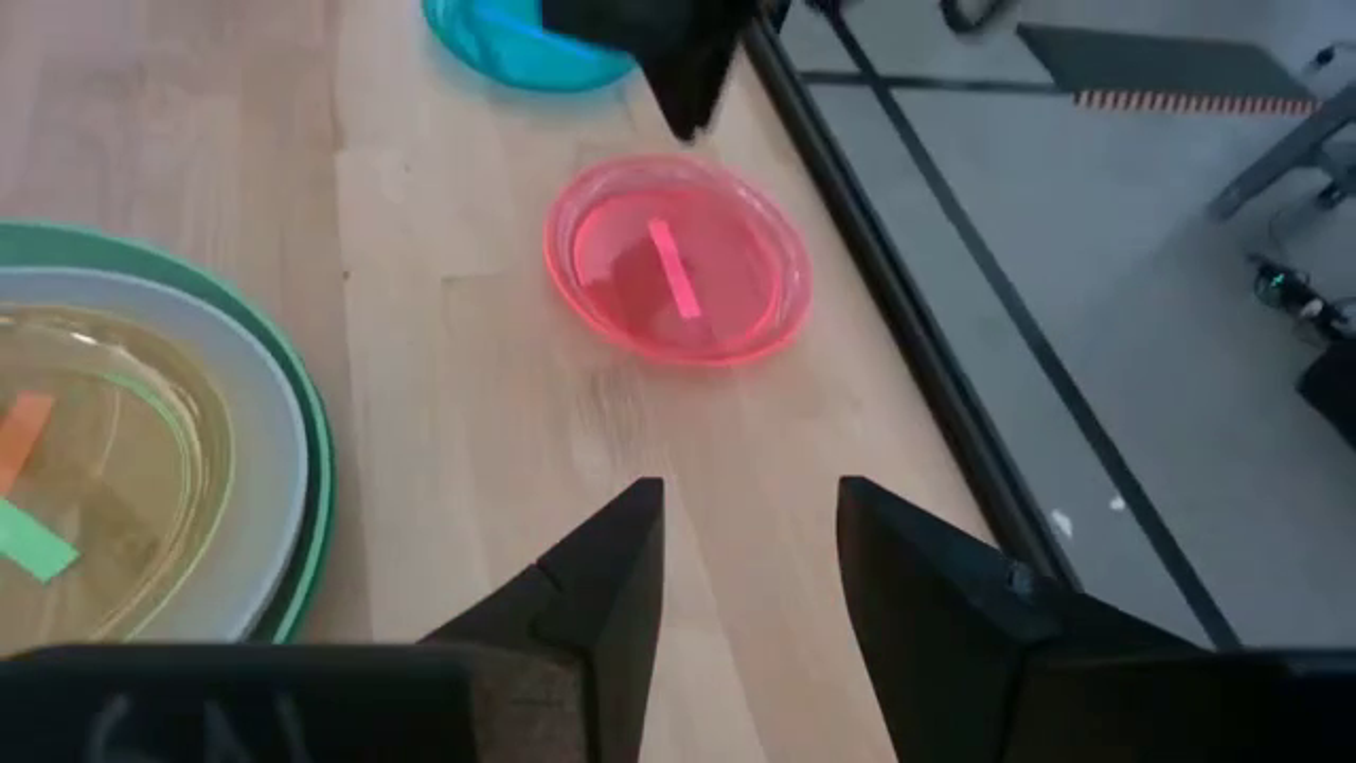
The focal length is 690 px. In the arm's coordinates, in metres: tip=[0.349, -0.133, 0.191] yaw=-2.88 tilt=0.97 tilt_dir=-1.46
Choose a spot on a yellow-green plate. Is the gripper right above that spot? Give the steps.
Yellow-green plate: pixel (85, 454)
Where the gripper would land: (595, 707)
Error right in the image ≈ -0.194 m
Error up in the image ≈ 0.071 m
Image right, in the arm's axes = (cos(yaw), sin(yaw)) = (cos(-2.88), sin(-2.88)) = (-0.966, -0.259)
Image up, in the arm's axes = (-sin(yaw), cos(yaw)) = (0.259, -0.966)
Move = error right * image right + error up * image up = -0.194 * (-0.966, -0.259) + 0.071 * (0.259, -0.966) = (0.206, -0.018) m
Goal = tip + move = (0.349, -0.133) + (0.206, -0.018) = (0.555, -0.151) m
Length of the move = sqrt(0.206^2 + (-0.018)^2) = 0.207 m
Lined up (within 0.02 m)? 0.207 >= 0.02, so no
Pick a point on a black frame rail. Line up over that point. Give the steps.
Black frame rail: pixel (912, 318)
Where the gripper would land: (595, 707)
Error right in the image ≈ 0.170 m
Error up in the image ≈ 0.214 m
Image right, in the arm's axes = (cos(yaw), sin(yaw)) = (cos(-2.88), sin(-2.88)) = (-0.966, -0.259)
Image up, in the arm's axes = (-sin(yaw), cos(yaw)) = (0.259, -0.966)
Move = error right * image right + error up * image up = 0.170 * (-0.966, -0.259) + 0.214 * (0.259, -0.966) = (-0.109, -0.251) m
Goal = tip + move = (0.349, -0.133) + (-0.109, -0.251) = (0.240, -0.384) m
Length of the move = sqrt((-0.109)^2 + (-0.251)^2) = 0.274 m
Lined up to begin with (within 0.02 m)? 0.274 >= 0.02, so no
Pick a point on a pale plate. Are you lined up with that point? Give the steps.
Pale plate: pixel (257, 403)
Where the gripper would land: (595, 707)
Error right in the image ≈ -0.139 m
Error up in the image ≈ 0.091 m
Image right, in the arm's axes = (cos(yaw), sin(yaw)) = (cos(-2.88), sin(-2.88)) = (-0.966, -0.259)
Image up, in the arm's axes = (-sin(yaw), cos(yaw)) = (0.259, -0.966)
Move = error right * image right + error up * image up = -0.139 * (-0.966, -0.259) + 0.091 * (0.259, -0.966) = (0.158, -0.052) m
Goal = tip + move = (0.349, -0.133) + (0.158, -0.052) = (0.507, -0.185) m
Length of the move = sqrt(0.158^2 + (-0.052)^2) = 0.166 m
Lined up (within 0.02 m)? 0.166 >= 0.02, so no
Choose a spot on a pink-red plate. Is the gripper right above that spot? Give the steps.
Pink-red plate: pixel (679, 261)
Where the gripper would land: (595, 707)
Error right in the image ≈ 0.031 m
Error up in the image ≈ 0.241 m
Image right, in the arm's axes = (cos(yaw), sin(yaw)) = (cos(-2.88), sin(-2.88)) = (-0.966, -0.259)
Image up, in the arm's axes = (-sin(yaw), cos(yaw)) = (0.259, -0.966)
Move = error right * image right + error up * image up = 0.031 * (-0.966, -0.259) + 0.241 * (0.259, -0.966) = (0.032, -0.241) m
Goal = tip + move = (0.349, -0.133) + (0.032, -0.241) = (0.381, -0.374) m
Length of the move = sqrt(0.032^2 + (-0.241)^2) = 0.243 m
Lined up (within 0.02 m)? 0.243 >= 0.02, so no
